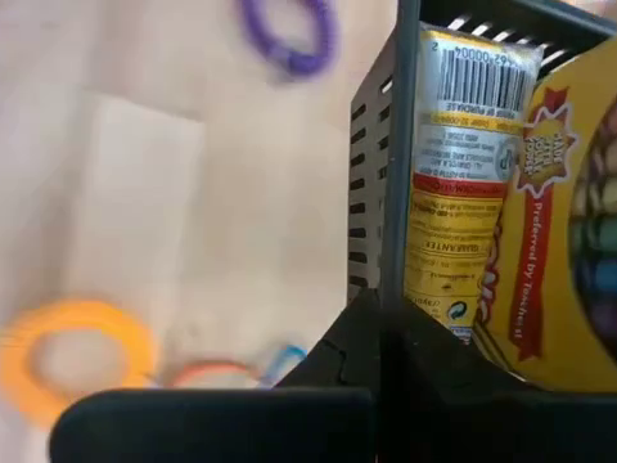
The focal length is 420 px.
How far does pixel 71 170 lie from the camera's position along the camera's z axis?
0.175 m

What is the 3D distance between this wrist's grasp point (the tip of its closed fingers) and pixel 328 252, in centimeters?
13.0

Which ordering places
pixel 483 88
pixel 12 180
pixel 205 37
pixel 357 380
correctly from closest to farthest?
pixel 357 380 → pixel 483 88 → pixel 12 180 → pixel 205 37

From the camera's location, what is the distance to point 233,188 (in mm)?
208

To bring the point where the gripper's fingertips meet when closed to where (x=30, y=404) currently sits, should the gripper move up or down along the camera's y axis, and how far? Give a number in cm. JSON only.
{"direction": "down", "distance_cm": 4.7}

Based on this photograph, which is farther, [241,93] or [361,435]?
[241,93]

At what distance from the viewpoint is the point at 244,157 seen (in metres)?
0.210

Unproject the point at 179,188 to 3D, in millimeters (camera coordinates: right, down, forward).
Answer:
(-58, -20, 195)

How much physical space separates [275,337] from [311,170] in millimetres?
92

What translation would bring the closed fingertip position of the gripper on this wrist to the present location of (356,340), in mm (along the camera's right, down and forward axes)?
(-12, 0, -34)

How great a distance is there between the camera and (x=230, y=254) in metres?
0.209

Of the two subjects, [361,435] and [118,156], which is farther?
[118,156]

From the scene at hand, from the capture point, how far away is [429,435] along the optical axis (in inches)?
2.42

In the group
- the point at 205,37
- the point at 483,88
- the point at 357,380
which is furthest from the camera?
the point at 205,37

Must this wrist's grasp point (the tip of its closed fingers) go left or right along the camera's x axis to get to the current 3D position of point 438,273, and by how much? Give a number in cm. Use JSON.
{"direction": "right", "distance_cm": 2.0}

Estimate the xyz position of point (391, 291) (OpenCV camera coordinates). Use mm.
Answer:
(19, 13, 91)

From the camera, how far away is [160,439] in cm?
3.6

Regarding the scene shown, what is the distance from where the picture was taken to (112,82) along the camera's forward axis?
0.180 meters

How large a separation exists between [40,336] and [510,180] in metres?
0.182

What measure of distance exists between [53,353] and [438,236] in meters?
0.156

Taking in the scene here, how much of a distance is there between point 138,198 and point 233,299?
6.4 cm

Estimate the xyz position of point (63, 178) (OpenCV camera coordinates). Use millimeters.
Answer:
(-97, -21, 173)

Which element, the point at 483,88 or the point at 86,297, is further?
the point at 86,297

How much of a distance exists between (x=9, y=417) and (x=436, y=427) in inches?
6.97

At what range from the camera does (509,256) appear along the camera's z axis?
0.390ft

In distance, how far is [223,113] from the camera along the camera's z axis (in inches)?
8.02
